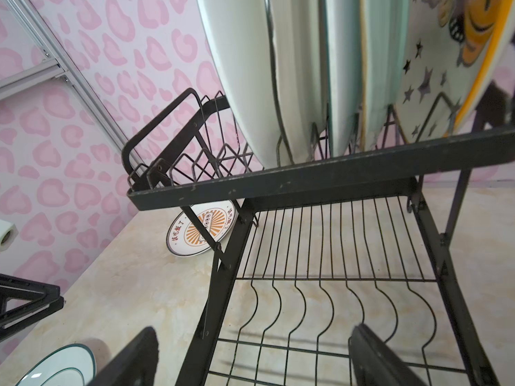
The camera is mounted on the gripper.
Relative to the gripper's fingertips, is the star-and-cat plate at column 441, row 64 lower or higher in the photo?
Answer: Higher
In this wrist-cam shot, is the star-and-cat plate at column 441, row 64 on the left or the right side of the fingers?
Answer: Right
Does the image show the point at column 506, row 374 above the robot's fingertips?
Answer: No
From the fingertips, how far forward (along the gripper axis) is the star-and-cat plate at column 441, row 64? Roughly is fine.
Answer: 12 centimetres
